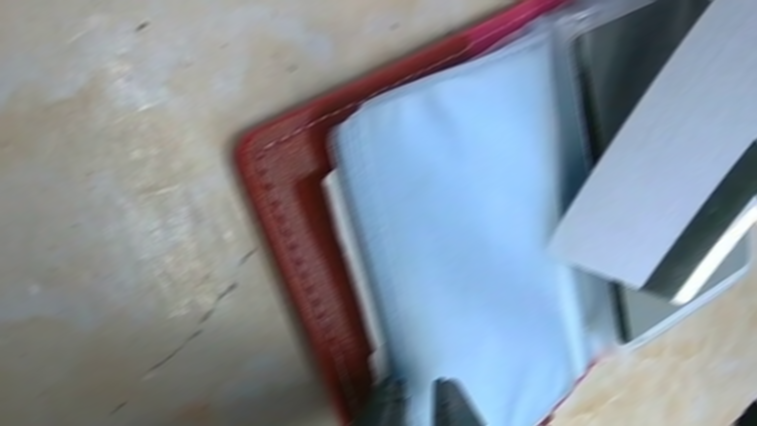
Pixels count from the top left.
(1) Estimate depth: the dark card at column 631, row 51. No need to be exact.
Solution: approximately 17 cm
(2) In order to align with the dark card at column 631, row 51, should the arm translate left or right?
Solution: right
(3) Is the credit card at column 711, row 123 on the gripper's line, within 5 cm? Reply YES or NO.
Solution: NO
